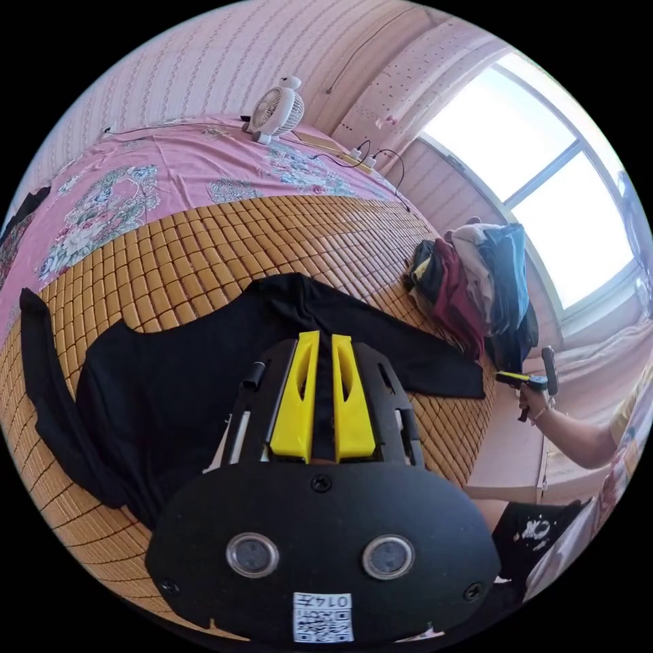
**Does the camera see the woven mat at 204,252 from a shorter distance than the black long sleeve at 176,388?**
no

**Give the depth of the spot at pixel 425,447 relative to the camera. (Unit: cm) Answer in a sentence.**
Relative to the camera, the spot at pixel 425,447 sits at a depth of 34.8 centimeters.

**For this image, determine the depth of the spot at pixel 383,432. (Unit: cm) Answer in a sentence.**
The range from the camera to the spot at pixel 383,432 is 6.6 centimeters.

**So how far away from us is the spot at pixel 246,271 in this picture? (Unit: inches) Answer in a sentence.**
The z-distance from the camera to the spot at pixel 246,271 is 12.6 inches.

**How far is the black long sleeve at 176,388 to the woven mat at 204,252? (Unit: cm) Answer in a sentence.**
The distance of the black long sleeve at 176,388 from the woven mat at 204,252 is about 24.2 centimeters.

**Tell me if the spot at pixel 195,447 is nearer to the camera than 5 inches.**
no

